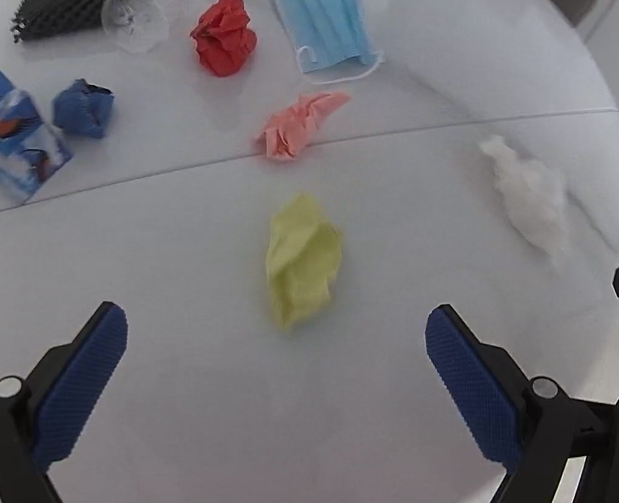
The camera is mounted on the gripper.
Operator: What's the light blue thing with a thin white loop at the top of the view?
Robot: It's a disposable face mask.
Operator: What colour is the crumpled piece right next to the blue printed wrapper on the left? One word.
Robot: Blue
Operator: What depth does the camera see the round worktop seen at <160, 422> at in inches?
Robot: Around 6.3 inches
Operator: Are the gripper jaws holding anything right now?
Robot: No, they're open and empty.
